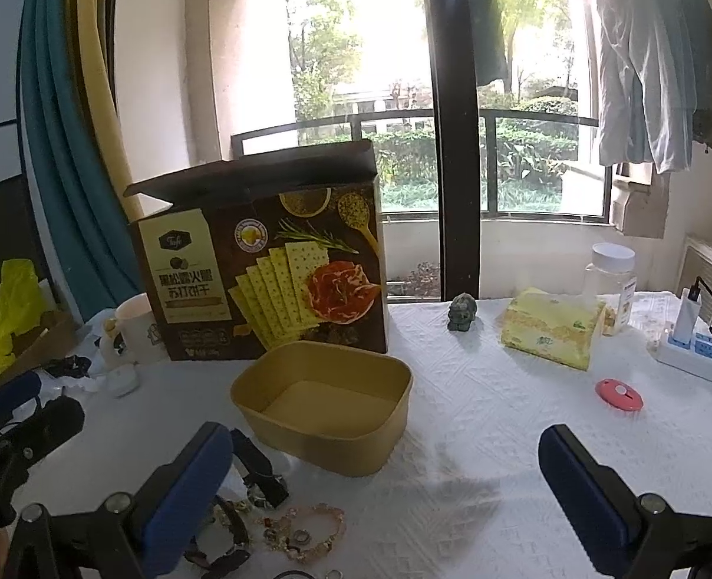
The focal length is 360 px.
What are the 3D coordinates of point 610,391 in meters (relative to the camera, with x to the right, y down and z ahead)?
(0.267, 0.104, 0.301)

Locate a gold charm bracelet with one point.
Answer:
[309, 529]

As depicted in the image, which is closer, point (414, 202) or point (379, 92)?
point (379, 92)

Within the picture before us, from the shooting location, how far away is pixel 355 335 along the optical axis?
1.457ft

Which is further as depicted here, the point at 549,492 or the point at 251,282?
the point at 251,282

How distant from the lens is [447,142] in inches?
22.46

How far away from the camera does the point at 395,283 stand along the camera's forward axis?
199.9 centimetres

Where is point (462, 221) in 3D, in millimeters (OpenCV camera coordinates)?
(191, -125, 625)

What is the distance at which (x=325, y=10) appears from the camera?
5.496ft

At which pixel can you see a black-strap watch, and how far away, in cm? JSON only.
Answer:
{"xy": [260, 473], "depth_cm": 24.0}

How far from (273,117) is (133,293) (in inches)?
67.06

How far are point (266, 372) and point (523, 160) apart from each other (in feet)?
6.718

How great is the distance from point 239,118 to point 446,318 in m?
2.056

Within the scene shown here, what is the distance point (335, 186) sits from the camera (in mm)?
375

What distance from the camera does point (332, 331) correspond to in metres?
0.444

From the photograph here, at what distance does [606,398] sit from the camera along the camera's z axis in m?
0.298

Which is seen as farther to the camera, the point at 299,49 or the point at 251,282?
the point at 299,49

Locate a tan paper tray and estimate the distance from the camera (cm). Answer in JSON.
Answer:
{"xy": [325, 404], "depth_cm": 36.7}

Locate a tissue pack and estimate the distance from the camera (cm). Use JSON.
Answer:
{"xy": [551, 328], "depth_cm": 37.7}

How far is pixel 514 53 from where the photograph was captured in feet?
5.283

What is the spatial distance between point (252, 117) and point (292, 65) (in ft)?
1.316

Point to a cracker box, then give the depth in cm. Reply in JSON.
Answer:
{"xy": [264, 270], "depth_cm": 41.6}
